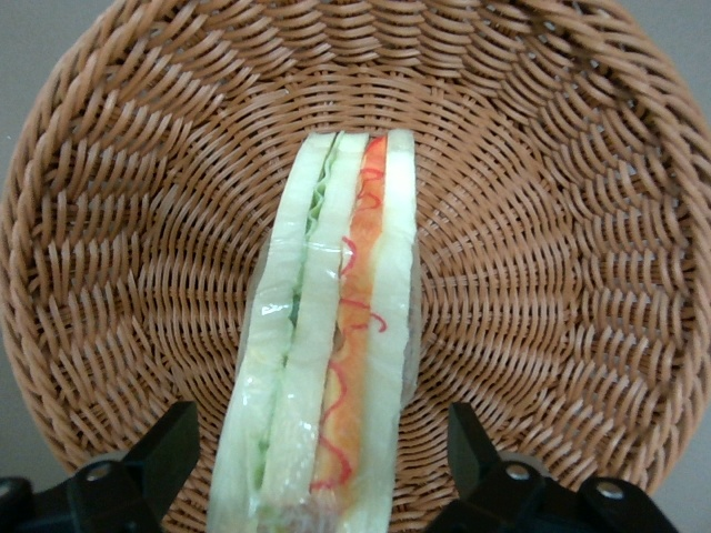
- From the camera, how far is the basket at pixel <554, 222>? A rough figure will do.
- 20 centimeters
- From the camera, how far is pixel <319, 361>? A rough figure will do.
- 12 centimeters
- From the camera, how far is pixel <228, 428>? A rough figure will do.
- 12 centimeters
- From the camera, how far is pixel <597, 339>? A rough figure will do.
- 20 centimeters
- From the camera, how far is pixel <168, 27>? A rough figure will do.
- 16 centimeters
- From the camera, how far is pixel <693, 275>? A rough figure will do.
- 16 centimeters
